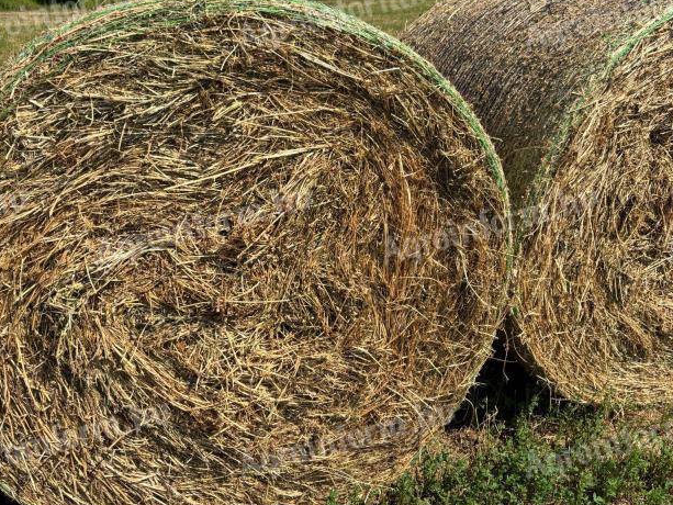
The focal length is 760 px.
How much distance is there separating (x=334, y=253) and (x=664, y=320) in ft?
6.72

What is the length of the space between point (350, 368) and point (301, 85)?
1.25 m

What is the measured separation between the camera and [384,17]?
2300cm

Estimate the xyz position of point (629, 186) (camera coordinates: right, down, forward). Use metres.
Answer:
(1.44, -0.33, 3.71)

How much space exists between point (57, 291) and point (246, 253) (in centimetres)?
71

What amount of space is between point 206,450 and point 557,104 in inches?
84.8

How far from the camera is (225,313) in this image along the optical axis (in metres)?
3.08

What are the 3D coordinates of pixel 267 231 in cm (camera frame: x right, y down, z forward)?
(-27, -8, 301)

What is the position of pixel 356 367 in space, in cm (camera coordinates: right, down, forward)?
(9, 50, 334)

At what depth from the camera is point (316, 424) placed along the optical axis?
337 cm

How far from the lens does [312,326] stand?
3241 mm

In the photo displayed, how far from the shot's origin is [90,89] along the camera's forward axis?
2.56 metres

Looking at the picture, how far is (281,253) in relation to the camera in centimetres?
308

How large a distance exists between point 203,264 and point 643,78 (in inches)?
85.7

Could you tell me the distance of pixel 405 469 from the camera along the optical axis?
358 cm

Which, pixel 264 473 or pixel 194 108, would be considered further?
pixel 264 473

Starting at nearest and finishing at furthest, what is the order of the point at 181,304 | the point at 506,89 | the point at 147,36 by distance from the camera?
the point at 147,36
the point at 181,304
the point at 506,89

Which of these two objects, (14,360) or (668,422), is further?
(668,422)

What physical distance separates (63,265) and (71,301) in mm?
148

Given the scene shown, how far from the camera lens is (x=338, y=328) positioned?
327 cm

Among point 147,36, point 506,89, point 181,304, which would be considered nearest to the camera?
point 147,36

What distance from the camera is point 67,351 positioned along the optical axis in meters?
2.91

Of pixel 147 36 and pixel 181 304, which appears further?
pixel 181 304
